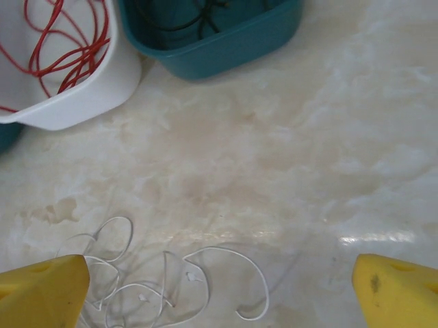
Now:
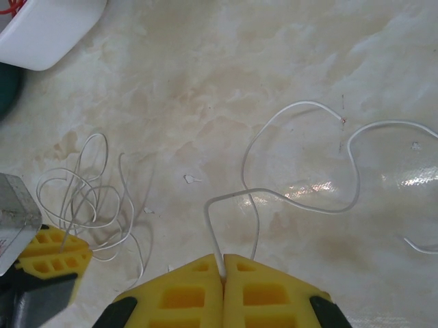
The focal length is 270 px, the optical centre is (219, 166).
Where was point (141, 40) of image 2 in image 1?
[163, 134]
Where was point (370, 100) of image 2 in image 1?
[357, 247]
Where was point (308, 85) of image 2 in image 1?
[310, 221]
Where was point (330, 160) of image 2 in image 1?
[321, 289]
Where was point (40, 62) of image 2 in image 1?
[55, 126]
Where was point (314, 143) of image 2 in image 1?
[309, 271]
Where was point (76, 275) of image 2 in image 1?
out of view
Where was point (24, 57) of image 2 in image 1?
[43, 122]
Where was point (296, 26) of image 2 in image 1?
[306, 169]
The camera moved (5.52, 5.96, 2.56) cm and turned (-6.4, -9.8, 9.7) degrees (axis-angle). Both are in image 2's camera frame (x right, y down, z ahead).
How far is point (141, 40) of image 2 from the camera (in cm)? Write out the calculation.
Same point in image 1: (163, 134)
Lens distortion: small
Corrected for the turn = (163, 134) rotated by (6.4, 9.8, -9.7) degrees = (202, 110)
Shift in y = 110 - 40 = 70 px
Pixels from centre = 110 - 166 = -56 px
Depth = (focal length · move down - pixels from centre · move ahead) / shift = (270 · 5.96 - (-56) · 2.56) / 70 = (1609.2 - (-143.36)) / 70 = 1752.56 / 70 = 25.0 cm
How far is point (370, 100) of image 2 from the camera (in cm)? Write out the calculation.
Same point in image 1: (357, 247)
Lens distortion: small
Corrected for the turn = (357, 247) rotated by (6.4, 9.8, -9.7) degrees = (428, 192)
Shift in y = 192 - 100 = 92 px
Pixels from centre = 192 - 166 = 26 px
Depth = (focal length · move down - pixels from centre · move ahead) / shift = (270 · 5.96 - 26 · 2.56) / 92 = (1609.2 - 66.56) / 92 = 1542.64 / 92 = 16.8 cm
